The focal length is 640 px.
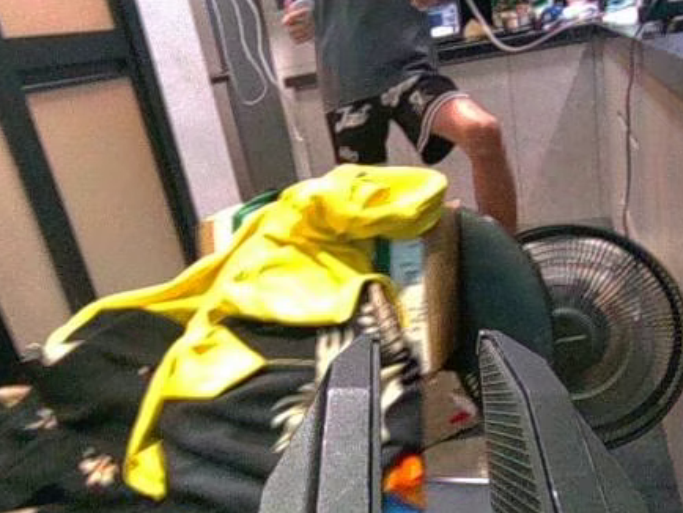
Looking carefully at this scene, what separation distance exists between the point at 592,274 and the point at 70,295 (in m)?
0.859

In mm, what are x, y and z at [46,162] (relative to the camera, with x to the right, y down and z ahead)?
(-502, -159, 1104)

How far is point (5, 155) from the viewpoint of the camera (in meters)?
1.040

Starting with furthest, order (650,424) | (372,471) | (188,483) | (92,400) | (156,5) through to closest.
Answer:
(156,5) → (650,424) → (92,400) → (188,483) → (372,471)

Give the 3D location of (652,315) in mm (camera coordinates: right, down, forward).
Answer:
(419, 80, 848)

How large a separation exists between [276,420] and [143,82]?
42.12 inches

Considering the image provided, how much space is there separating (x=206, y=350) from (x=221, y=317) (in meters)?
0.050

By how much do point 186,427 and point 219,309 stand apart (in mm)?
114

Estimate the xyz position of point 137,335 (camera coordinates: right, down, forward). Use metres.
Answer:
(-0.166, 0.065, 0.524)

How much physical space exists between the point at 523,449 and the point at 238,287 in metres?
0.440

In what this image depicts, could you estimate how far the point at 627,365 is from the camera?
87.4 centimetres

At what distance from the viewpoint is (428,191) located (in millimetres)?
537

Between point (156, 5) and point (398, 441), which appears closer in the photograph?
point (398, 441)

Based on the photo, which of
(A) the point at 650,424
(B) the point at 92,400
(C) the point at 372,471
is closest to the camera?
(C) the point at 372,471

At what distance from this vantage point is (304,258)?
0.533 m

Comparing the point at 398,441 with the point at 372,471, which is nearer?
the point at 372,471

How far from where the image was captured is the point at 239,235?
60.1cm

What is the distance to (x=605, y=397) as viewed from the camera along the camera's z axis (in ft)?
2.905

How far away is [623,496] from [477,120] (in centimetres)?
137.9

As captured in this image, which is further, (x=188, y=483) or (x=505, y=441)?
(x=188, y=483)

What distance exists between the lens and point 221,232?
2.086 feet

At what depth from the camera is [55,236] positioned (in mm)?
1109

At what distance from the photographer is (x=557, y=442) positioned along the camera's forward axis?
0.258ft
